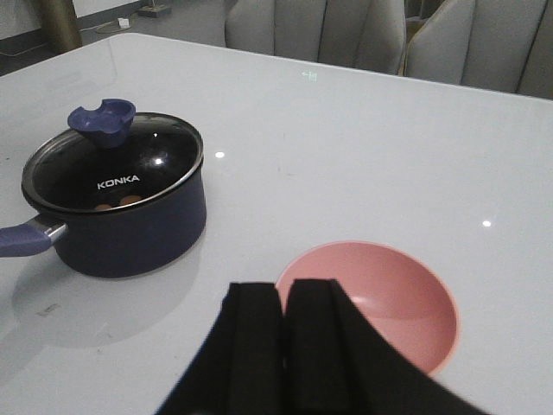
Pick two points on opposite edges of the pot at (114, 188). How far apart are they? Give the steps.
True size ≈ 17.0 cm
Edge pixels: (92, 275), (128, 102)
Size in the image = sqrt((128 - 92)^2 + (275 - 102)^2) = 177 px
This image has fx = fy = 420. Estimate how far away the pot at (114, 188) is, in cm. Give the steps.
Distance = focal length * true size / size in the image = 420 * 17.0 / 177 = 40.3 cm
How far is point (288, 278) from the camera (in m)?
0.345
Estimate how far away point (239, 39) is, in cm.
115.7
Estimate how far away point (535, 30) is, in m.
0.933
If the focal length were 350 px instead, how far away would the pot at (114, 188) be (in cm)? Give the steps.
Distance = focal length * true size / size in the image = 350 * 17.0 / 177 = 33.6 cm
